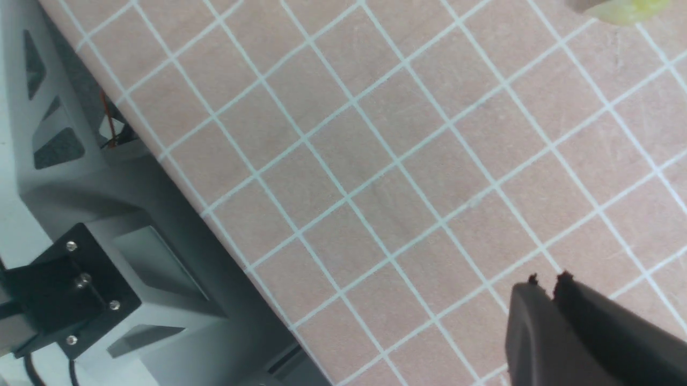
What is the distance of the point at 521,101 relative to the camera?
29.7cm

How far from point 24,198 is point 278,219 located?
0.297m

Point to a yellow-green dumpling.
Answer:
[618,6]

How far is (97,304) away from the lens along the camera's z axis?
0.335 metres

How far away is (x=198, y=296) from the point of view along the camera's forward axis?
0.535 metres

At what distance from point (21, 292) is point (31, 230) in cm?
19.2

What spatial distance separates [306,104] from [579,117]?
16.7cm

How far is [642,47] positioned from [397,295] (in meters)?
0.208

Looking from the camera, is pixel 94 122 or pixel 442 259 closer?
pixel 442 259

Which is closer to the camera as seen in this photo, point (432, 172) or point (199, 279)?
point (432, 172)

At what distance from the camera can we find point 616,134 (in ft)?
0.955

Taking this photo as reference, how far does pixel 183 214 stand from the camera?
61.6 cm

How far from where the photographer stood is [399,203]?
30.8 cm

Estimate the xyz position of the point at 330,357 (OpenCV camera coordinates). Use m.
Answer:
(-0.015, 0.101, 0.317)

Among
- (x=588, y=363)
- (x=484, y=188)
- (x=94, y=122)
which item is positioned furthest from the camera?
(x=94, y=122)

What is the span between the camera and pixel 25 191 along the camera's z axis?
464 millimetres

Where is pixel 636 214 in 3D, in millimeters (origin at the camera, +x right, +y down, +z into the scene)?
(168, 8, 291)

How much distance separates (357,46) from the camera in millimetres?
309
